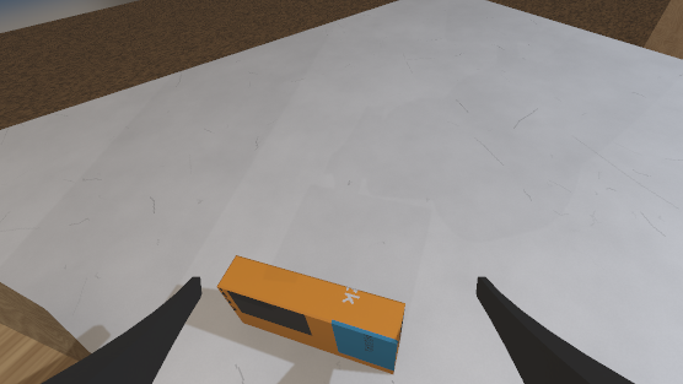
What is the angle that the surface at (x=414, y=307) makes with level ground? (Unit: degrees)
Around 0°.
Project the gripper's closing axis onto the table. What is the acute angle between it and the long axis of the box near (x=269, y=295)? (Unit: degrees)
Around 18°.
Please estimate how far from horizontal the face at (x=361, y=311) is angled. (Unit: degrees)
Around 0°.
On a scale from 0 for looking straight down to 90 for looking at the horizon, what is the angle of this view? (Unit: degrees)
Around 41°.
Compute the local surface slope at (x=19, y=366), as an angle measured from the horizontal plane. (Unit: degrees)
Around 90°.
